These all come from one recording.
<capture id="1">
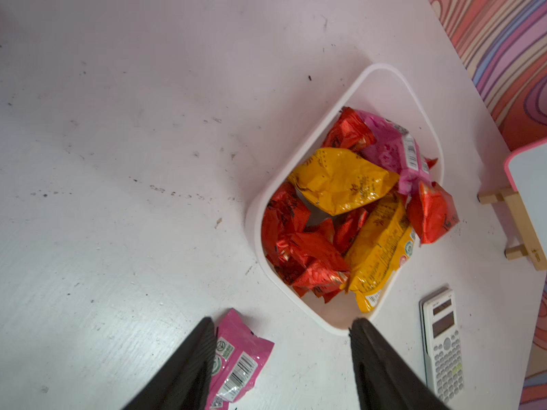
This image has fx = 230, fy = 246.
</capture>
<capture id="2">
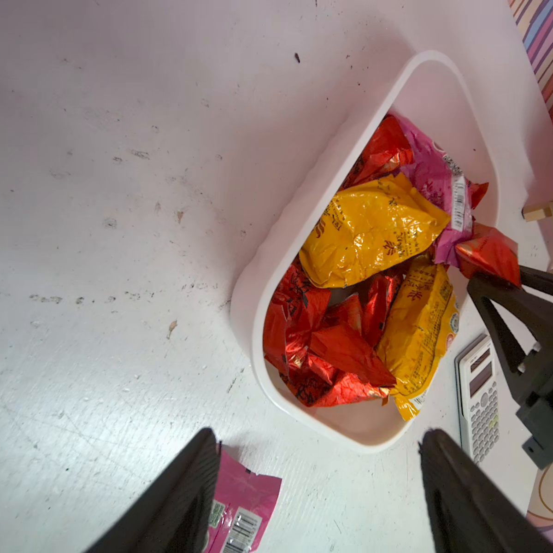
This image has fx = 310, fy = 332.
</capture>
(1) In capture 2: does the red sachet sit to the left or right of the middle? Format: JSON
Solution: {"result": "right"}
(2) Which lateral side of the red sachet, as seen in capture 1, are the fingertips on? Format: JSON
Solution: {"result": "left"}
